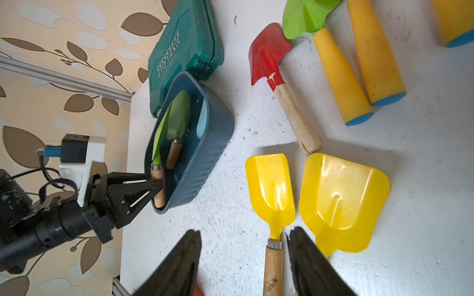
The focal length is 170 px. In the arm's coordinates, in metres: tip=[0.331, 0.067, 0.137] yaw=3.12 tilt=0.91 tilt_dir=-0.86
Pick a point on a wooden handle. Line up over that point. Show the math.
Wooden handle: at (176, 144)
Spot straight below the gripper: (312, 208)
Error right in the picture ≈ -0.265 m
Error up in the picture ≈ 0.090 m
Picture right, in the arm's axes = (cos(yaw), sin(yaw)) = (cos(3.12), sin(3.12)) = (-1.000, 0.022)
Picture up, in the arm's axes = (-sin(yaw), cos(yaw)) = (-0.022, -1.000)
Move = error right · picture right + error up · picture up = -0.265 · (-1.000, 0.022) + 0.090 · (-0.022, -1.000) = (0.263, -0.096) m
New position = tip + move = (0.331, 0.067) + (0.263, -0.096) = (0.594, -0.029) m
Length of the move = √(0.263² + (-0.096)²) = 0.280 m
Lined up before the move (within 0.02 m)? 0.280 ≥ 0.02, so no
